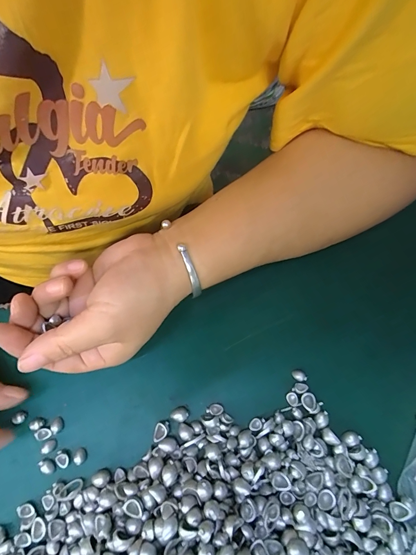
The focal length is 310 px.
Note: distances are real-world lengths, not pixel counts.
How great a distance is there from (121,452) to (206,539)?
0.077 meters

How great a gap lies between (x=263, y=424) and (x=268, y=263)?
0.112 m

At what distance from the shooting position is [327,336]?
0.793 ft

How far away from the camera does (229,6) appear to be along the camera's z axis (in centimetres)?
13.7

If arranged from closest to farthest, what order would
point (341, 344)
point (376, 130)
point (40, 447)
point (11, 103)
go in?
point (11, 103)
point (376, 130)
point (40, 447)
point (341, 344)

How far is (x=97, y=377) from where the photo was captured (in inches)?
9.06

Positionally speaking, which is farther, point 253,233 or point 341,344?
point 341,344

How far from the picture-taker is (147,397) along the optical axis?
227mm

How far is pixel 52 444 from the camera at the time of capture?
0.214 metres

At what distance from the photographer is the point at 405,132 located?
188mm

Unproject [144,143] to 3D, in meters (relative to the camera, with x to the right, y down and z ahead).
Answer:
(-0.036, -0.076, 0.177)

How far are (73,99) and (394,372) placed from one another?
275 mm

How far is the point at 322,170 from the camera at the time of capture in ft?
0.665

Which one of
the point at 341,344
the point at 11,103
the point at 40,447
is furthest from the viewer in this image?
the point at 341,344

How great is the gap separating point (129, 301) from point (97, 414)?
0.329 feet

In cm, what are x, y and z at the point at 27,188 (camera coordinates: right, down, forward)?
(-11.3, -5.6, 19.5)

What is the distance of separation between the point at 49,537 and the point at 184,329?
153mm

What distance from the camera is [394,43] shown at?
0.493ft

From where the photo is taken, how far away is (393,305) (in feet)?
0.822

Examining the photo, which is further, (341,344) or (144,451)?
(341,344)

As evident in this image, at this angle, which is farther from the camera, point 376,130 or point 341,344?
point 341,344

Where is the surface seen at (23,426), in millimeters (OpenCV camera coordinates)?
(-129, 104, 217)

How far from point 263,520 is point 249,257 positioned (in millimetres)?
160
